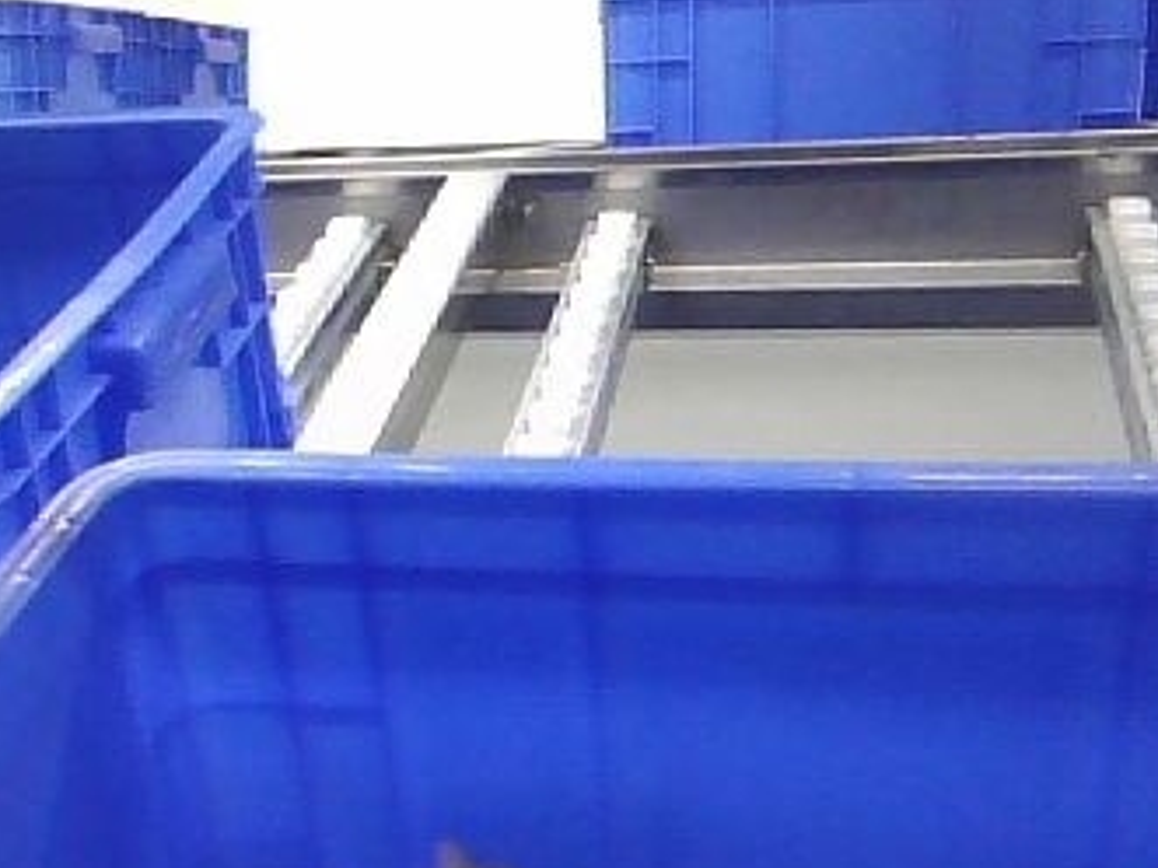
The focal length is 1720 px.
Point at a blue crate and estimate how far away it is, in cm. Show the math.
Location: (935, 36)
Endpoints: (608, 52), (1146, 26)
Apparent size = sqrt((1146 - 608)**2 + (52 - 26)**2) = 539 px
True size ~ 41.6 cm
Distance from the camera = focal length * true size / apparent size = 1720 * 41.6 / 539 = 132.7 cm
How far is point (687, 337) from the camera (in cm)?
108.2
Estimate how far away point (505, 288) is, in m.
1.105
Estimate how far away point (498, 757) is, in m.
0.511
